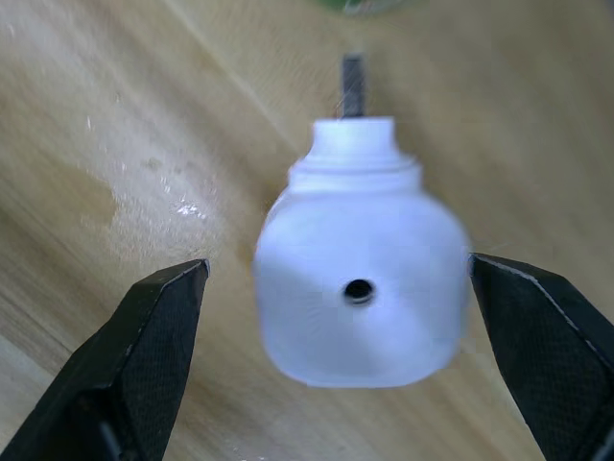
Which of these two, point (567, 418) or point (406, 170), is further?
point (406, 170)

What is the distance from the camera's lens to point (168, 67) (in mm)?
123

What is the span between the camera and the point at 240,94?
0.409ft

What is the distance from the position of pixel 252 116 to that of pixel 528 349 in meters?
0.10

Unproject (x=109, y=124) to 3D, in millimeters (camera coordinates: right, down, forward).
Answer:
(-67, -36, 128)

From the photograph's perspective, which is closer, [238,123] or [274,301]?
[274,301]

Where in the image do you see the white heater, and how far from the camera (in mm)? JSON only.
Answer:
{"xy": [360, 293], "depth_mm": 97}

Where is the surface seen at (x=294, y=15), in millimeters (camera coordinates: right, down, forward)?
(-4, -67, 116)

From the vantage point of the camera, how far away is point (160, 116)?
0.13 metres

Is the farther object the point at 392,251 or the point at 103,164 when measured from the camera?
the point at 103,164

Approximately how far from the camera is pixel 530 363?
7.6 cm

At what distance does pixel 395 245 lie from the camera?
8.8cm

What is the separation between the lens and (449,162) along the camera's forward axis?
4.96 inches

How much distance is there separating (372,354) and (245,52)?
0.10 metres

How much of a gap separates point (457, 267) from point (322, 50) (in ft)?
0.25

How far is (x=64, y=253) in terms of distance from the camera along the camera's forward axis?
138 mm

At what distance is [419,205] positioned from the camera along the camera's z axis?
0.293ft

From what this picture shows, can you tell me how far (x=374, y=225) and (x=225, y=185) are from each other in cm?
6.5
